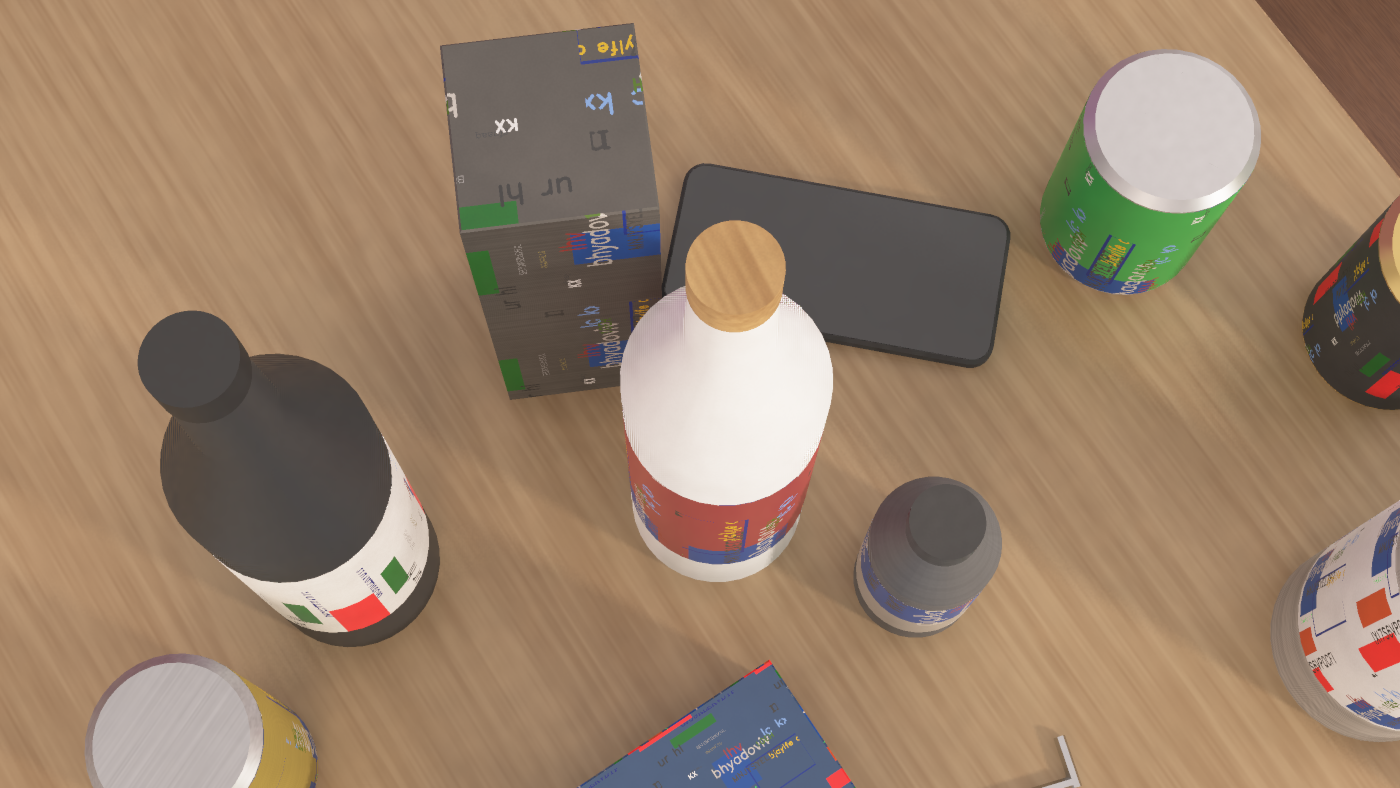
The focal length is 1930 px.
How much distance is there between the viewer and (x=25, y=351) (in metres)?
0.883

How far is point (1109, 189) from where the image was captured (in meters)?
0.800

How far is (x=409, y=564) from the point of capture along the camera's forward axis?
78.4 centimetres

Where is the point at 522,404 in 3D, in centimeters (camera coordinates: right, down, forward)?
(-8.1, 0.5, 87.8)

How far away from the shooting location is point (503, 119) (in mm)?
688

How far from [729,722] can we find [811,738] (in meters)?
0.034

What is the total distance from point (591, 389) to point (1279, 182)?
0.339 metres

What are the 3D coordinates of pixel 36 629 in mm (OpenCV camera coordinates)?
(-291, 103, 847)

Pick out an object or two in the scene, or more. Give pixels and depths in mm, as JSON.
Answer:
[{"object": "phone", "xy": [863, 260], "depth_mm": 890}, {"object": "bottle", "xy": [926, 556], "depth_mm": 749}]

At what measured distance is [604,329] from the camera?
0.799m

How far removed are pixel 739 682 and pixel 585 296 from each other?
0.171 metres

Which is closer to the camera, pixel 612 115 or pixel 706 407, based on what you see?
pixel 706 407

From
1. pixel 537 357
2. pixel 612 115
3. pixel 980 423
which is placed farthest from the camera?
pixel 980 423

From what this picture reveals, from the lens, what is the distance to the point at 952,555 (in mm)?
744

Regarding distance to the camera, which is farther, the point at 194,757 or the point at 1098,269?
the point at 1098,269

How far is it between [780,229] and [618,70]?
0.215 meters

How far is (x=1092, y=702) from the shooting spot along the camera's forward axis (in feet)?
2.764

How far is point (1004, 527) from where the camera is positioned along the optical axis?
0.864 metres
